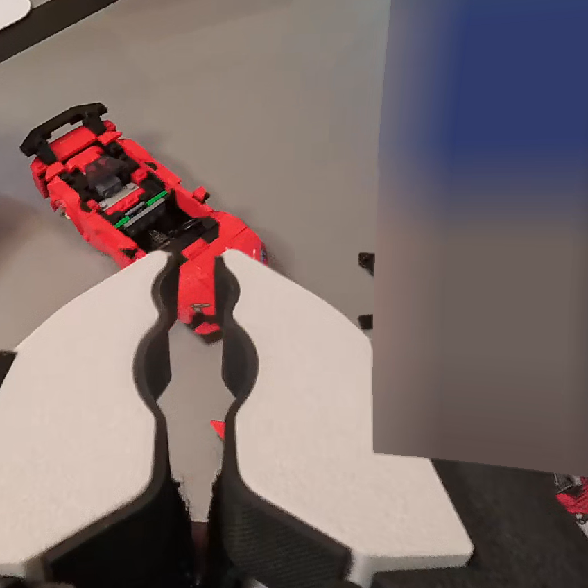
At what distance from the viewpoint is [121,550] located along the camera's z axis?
0.067 m

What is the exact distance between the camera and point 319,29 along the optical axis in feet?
1.667

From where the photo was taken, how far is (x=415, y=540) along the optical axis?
6.9cm

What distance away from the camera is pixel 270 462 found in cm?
7.6

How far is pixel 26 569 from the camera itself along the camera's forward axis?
5.8cm

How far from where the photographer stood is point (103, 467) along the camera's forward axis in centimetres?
7.1

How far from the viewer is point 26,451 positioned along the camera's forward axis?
0.072 meters

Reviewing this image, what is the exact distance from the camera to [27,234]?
0.336 metres
